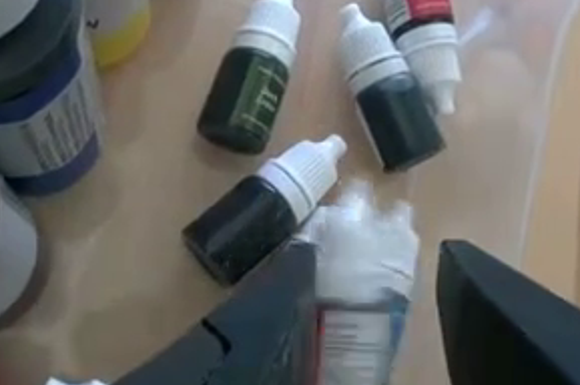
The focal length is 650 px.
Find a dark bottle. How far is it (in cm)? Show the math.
Pixel: (394, 107)
Endpoints: (356, 96), (411, 72)
Size in the image = √((411 − 356)² + (96 − 72)²) = 60 px
Real size ≈ 1.7 cm
Distance = focal length × real size / size in the image = 650 × 1.7 / 60 = 18.4 cm
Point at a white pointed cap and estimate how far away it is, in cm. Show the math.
Pixel: (300, 171)
Endpoints: (292, 146), (327, 189)
Size in the image = √((327 − 292)² + (189 − 146)²) = 55 px
Real size ≈ 1.5 cm
Distance = focal length × real size / size in the image = 650 × 1.5 / 55 = 17.7 cm
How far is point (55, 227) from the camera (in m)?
0.167
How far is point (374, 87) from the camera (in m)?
0.180
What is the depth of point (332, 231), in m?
0.169
